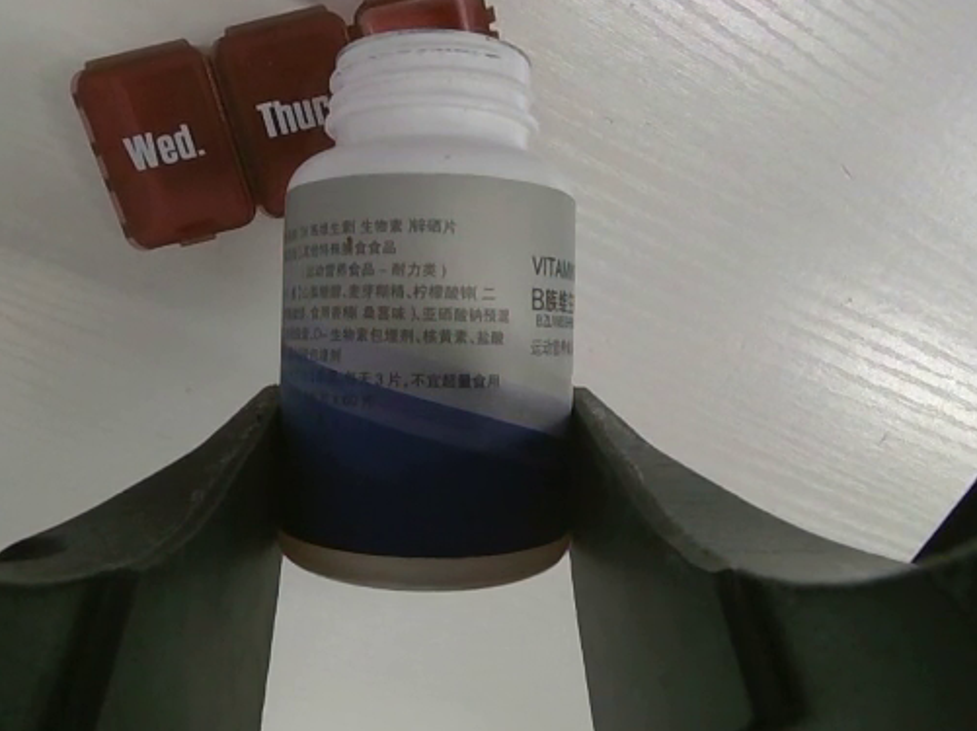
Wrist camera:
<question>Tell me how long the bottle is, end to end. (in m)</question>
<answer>0.085 m</answer>
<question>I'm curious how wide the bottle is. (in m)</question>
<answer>0.047 m</answer>
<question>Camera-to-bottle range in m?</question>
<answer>0.111 m</answer>
